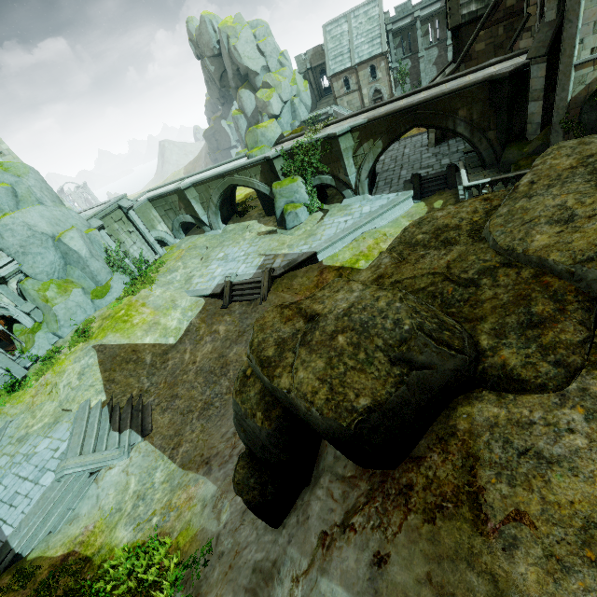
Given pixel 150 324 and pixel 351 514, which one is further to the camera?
pixel 150 324

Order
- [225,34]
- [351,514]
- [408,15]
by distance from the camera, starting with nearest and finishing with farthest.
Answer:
[351,514] < [408,15] < [225,34]

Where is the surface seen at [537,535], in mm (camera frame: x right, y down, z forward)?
(1946, 1931, 2428)

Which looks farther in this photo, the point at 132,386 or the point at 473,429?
the point at 132,386

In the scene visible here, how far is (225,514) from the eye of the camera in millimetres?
7570

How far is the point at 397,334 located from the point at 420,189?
66.9 feet

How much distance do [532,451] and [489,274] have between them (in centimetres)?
228

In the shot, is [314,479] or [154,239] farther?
[154,239]

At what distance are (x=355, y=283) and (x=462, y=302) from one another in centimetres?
151

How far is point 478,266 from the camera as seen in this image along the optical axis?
4.35 metres

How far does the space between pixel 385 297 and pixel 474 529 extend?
2.52 metres

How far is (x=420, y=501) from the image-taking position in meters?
3.16

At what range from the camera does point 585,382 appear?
291 cm

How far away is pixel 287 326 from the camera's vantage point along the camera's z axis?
180 inches

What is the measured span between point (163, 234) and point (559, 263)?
3193cm

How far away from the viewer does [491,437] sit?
3055 millimetres

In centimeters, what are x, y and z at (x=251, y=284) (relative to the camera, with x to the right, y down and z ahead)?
(-302, -87, 1911)

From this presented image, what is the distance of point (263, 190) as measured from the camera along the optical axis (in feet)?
80.2

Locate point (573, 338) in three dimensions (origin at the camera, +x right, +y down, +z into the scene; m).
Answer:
(2.91, 0.42, 3.16)

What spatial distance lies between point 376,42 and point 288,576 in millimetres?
55052

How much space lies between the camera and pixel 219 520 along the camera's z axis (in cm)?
754

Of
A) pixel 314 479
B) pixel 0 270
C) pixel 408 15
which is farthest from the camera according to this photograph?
pixel 408 15

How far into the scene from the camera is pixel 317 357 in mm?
3682
